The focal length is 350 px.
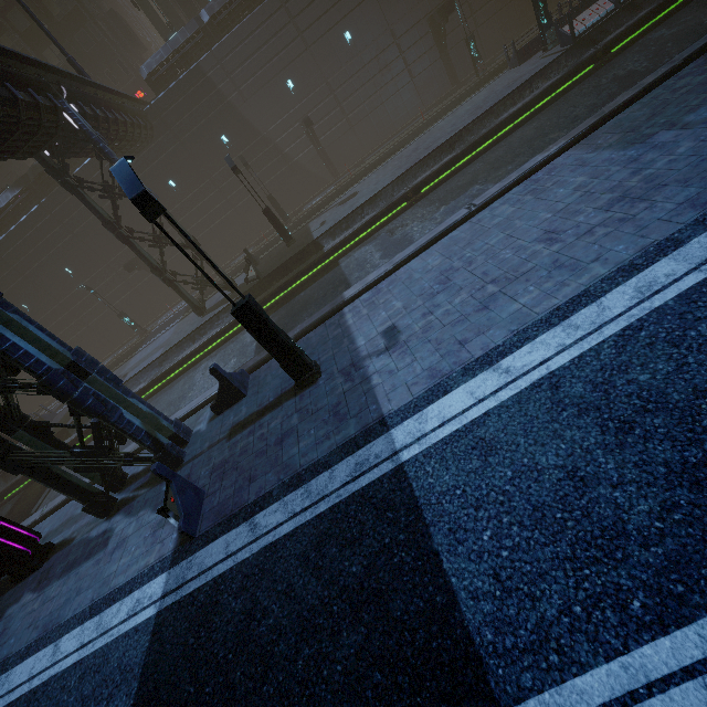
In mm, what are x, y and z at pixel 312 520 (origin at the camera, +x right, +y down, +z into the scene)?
(-653, 2637, 5570)

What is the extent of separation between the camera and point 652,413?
3904 millimetres

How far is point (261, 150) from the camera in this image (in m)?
29.1

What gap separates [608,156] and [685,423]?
7325 mm

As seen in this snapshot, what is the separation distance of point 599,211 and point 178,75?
32.0 metres

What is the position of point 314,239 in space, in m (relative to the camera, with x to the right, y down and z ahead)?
(-2.13, -6.20, 19.16)

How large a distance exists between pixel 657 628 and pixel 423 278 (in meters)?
7.48

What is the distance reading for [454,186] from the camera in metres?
15.8

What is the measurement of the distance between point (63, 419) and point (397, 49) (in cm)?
3651

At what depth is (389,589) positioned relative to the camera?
4.18 metres

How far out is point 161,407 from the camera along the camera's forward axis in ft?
57.2

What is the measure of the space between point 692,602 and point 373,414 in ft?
14.5

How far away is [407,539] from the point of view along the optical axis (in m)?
4.48

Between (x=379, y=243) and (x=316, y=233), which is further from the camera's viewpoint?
(x=316, y=233)

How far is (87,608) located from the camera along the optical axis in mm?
7328

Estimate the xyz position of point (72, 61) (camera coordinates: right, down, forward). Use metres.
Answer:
(-15.41, -16.01, 19.38)

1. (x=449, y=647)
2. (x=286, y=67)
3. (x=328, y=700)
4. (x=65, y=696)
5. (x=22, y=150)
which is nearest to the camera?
(x=449, y=647)

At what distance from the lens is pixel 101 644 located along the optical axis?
6.33m

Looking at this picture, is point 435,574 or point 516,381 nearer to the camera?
point 435,574

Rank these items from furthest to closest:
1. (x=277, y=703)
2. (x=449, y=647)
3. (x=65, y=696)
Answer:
(x=65, y=696) → (x=277, y=703) → (x=449, y=647)

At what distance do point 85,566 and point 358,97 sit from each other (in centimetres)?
3330

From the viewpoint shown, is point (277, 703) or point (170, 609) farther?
point (170, 609)

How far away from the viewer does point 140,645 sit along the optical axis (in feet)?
19.0
